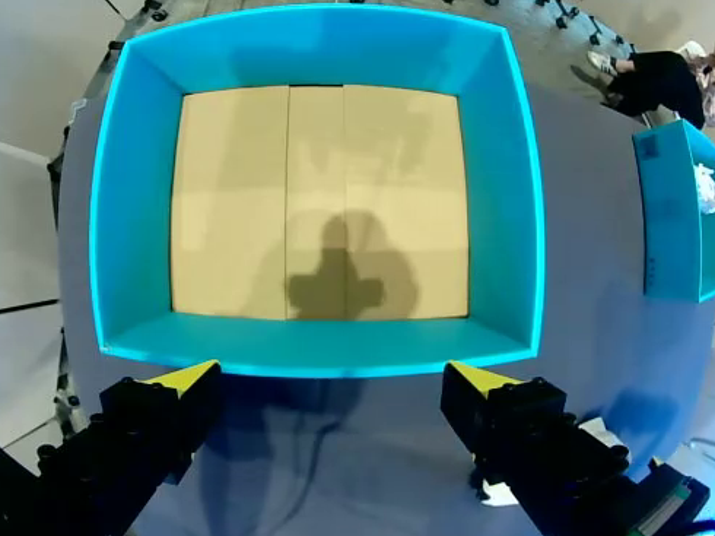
Is the point at (337, 133) more in the foreground than the point at (145, 326)?
nope
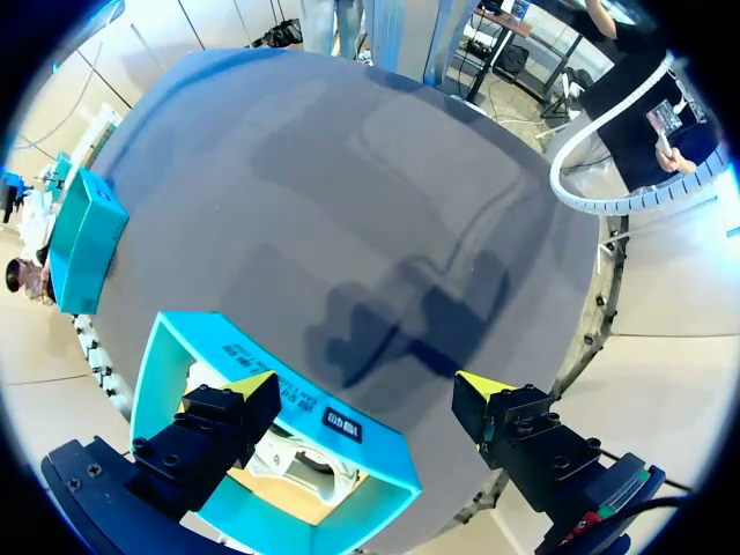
Is the point at (405, 326) more in the foreground than the point at (332, 415)?
nope
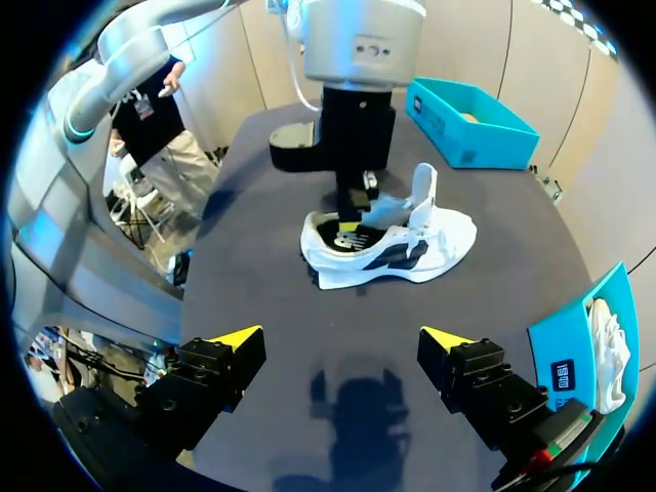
Is the point at (314, 420) more in the foreground than the point at (252, 84)?
yep
